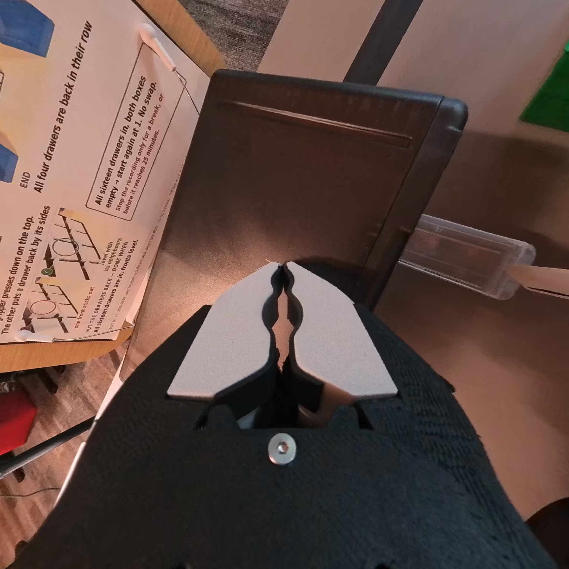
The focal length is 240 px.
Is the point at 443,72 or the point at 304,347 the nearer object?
the point at 304,347

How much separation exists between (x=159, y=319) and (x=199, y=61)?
0.210 m

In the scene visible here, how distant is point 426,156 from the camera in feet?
0.384

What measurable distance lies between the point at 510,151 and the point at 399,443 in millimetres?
373

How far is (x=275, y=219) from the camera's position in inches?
5.80

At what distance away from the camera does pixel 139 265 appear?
24.9 centimetres

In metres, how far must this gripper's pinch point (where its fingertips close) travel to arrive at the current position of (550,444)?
0.370

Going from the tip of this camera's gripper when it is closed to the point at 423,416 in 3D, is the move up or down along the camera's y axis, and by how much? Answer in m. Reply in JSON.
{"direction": "down", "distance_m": 0.042}

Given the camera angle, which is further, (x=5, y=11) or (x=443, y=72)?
(x=443, y=72)

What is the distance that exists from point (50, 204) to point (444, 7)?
0.480 meters

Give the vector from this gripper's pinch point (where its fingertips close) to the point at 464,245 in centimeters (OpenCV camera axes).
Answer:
(18.1, -2.9, 9.6)

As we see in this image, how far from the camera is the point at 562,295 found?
205mm

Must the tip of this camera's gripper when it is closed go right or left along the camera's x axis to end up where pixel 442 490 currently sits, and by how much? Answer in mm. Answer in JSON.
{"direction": "right", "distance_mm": 30}

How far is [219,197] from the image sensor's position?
6.43 inches

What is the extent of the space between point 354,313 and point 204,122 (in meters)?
0.167

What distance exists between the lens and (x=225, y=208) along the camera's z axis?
6.35 inches

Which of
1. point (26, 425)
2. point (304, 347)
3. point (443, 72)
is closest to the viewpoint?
point (304, 347)

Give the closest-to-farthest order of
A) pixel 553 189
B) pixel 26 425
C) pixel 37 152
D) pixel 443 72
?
pixel 37 152, pixel 553 189, pixel 443 72, pixel 26 425

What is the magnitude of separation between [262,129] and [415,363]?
152 millimetres

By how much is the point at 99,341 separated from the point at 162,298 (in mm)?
153

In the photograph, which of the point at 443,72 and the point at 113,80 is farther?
the point at 443,72

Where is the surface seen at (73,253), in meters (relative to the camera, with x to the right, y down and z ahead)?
(-0.182, -0.027, 0.205)

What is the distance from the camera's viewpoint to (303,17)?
360 millimetres

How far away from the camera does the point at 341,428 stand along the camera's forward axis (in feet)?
0.177

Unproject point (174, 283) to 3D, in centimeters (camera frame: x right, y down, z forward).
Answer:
(-8.3, -0.1, 18.1)

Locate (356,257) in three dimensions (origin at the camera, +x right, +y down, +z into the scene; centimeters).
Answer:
(3.9, -1.5, 13.0)

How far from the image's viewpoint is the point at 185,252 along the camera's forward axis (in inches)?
6.94
